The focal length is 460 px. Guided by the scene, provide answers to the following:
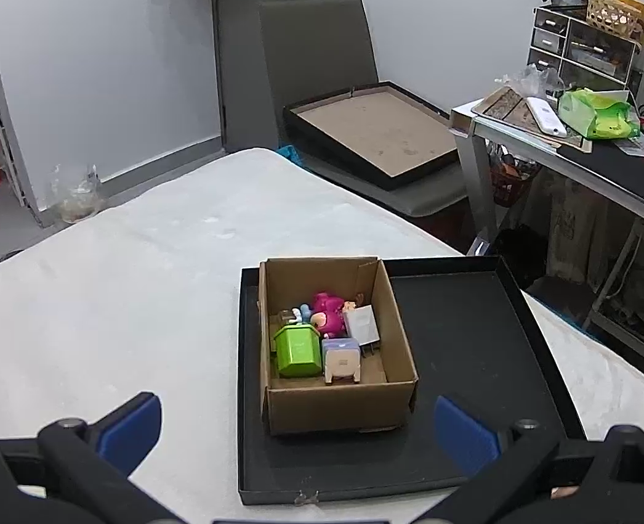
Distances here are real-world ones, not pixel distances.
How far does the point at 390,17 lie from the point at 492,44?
1.005 ft

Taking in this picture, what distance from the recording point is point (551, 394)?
20.14 inches

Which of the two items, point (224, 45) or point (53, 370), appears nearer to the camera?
point (53, 370)

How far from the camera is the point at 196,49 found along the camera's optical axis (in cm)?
164.1

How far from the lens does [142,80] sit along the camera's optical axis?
60.69 inches

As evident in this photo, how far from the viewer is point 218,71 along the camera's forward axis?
5.783ft

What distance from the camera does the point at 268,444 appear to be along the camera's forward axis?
45.3cm

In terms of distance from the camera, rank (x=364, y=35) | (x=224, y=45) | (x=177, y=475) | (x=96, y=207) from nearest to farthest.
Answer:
(x=177, y=475) → (x=364, y=35) → (x=96, y=207) → (x=224, y=45)

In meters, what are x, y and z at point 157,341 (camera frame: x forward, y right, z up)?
(0.563, -0.214, -0.102)

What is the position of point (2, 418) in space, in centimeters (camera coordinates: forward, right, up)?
(44.5, -39.9, -19.1)

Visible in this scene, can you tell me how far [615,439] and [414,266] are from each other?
0.577 m

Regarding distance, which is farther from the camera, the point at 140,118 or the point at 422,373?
the point at 140,118

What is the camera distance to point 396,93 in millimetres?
1202

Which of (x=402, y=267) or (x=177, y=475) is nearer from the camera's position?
(x=177, y=475)

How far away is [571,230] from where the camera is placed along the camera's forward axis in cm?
84.4

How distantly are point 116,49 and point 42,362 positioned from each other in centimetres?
131.6

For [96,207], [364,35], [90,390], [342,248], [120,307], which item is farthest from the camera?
[96,207]

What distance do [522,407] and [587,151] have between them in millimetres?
369

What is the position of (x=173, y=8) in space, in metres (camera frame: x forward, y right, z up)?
(1.479, -0.546, 0.966)

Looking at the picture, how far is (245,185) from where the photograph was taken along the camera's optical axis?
2.837 feet

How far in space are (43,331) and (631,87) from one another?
1.121 m

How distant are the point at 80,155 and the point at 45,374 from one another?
4.084 feet

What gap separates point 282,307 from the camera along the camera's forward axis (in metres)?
0.577
